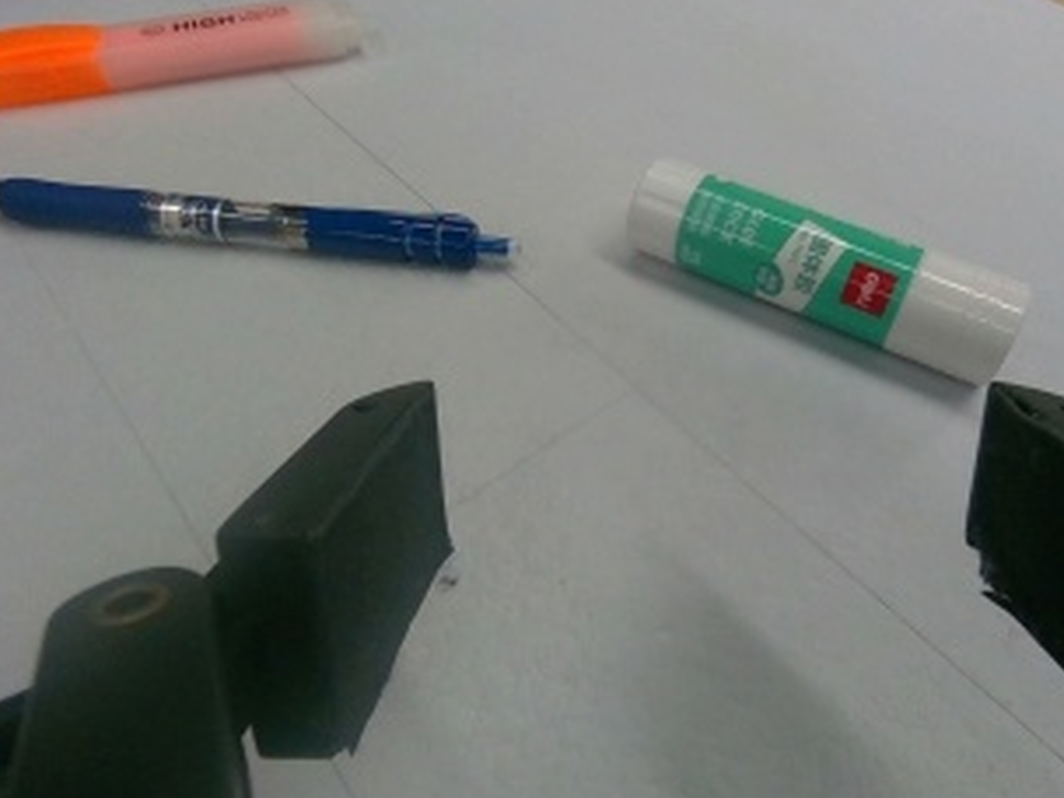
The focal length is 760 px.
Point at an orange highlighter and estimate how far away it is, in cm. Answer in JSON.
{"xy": [145, 50], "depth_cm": 24.2}
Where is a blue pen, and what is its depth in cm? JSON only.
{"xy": [232, 222], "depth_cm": 19.6}
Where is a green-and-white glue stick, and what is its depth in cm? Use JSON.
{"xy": [827, 271], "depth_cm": 17.9}
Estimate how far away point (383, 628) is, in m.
0.079
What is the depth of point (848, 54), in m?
0.295
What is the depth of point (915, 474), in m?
0.169
